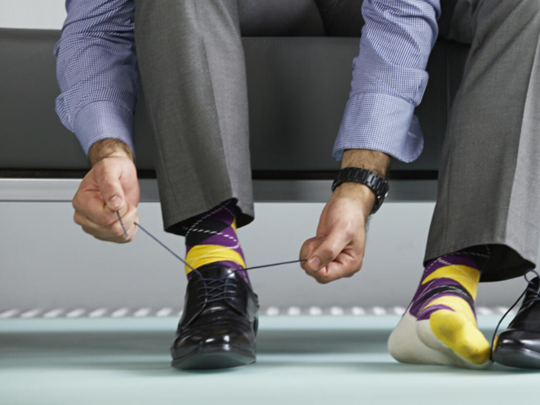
camera range to the black wristwatch ... 4.3 feet
est. distance the rolled shirt cuff at <379, 127> to the purple and yellow sock at <444, 315> ... 1.0 feet
the purple and yellow sock at <444, 315> z-depth ... 3.8 feet
the rolled shirt cuff at <379, 127> camera distance ... 4.4 feet
